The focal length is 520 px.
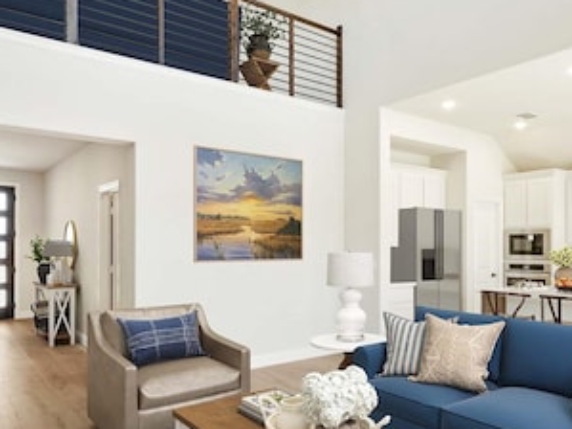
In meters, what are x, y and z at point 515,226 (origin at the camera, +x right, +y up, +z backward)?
(3.26, -0.18, -6.85)

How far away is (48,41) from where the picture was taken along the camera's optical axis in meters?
4.61

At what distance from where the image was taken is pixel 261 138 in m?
5.60

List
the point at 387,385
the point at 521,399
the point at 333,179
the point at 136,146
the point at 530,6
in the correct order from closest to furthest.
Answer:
the point at 521,399 < the point at 387,385 < the point at 530,6 < the point at 136,146 < the point at 333,179

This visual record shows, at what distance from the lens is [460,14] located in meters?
4.70

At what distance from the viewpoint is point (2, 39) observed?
447 centimetres

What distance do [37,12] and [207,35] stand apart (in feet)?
5.78

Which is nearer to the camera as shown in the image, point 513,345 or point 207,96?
point 513,345

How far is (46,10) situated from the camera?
6.19 meters

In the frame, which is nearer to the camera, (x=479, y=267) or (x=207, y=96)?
(x=207, y=96)

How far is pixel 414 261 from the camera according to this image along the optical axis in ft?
20.0

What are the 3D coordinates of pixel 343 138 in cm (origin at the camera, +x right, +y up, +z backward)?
(73, 88, -614)

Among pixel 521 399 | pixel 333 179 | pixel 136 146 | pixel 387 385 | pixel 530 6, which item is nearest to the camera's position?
pixel 521 399

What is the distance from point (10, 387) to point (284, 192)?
3069mm

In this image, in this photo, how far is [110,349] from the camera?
11.7ft

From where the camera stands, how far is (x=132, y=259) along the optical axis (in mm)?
5002

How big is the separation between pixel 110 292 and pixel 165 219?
1.74 m

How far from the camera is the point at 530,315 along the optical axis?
600 cm

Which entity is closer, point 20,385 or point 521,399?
point 521,399

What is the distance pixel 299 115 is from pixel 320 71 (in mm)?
1085

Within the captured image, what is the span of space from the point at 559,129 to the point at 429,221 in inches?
79.8

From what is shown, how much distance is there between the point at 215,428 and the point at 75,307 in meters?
5.61

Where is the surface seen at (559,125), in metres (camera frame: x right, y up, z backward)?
(3.46, 1.12, -6.08)
